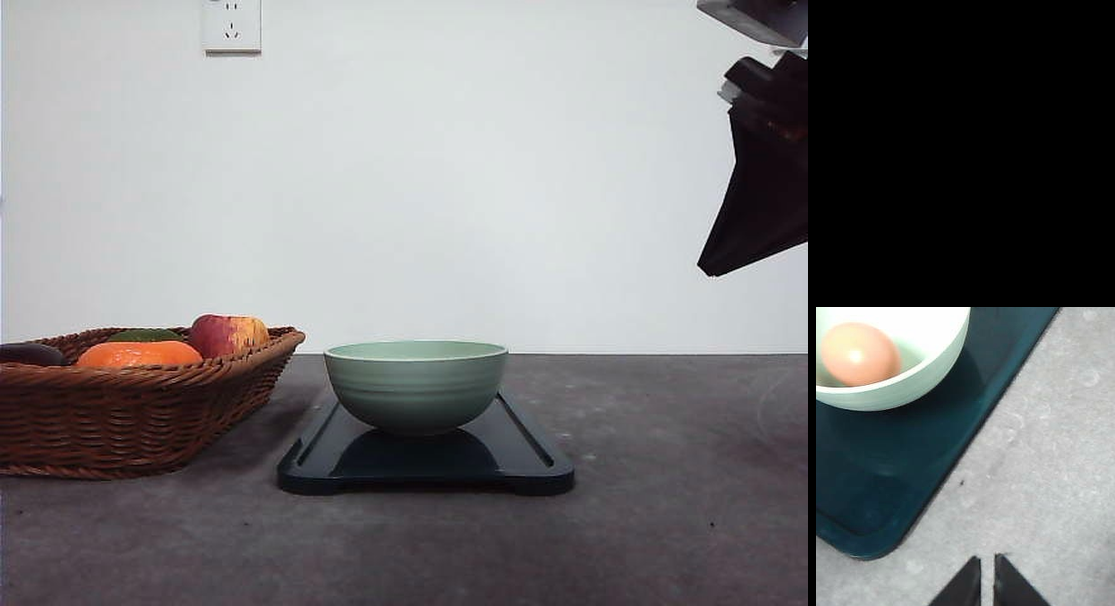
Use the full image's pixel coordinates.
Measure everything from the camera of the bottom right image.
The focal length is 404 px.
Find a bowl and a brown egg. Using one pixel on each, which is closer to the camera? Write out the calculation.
Bowl: at (917, 338), depth ≈ 29.5 cm
Brown egg: at (858, 353), depth ≈ 24.9 cm
Comparison: 24.9 < 29.5
Answer: brown egg
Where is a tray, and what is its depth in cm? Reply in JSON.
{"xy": [828, 474], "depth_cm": 26.6}
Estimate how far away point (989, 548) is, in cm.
24.3
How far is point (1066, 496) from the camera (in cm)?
25.2
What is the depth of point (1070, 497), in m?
0.252
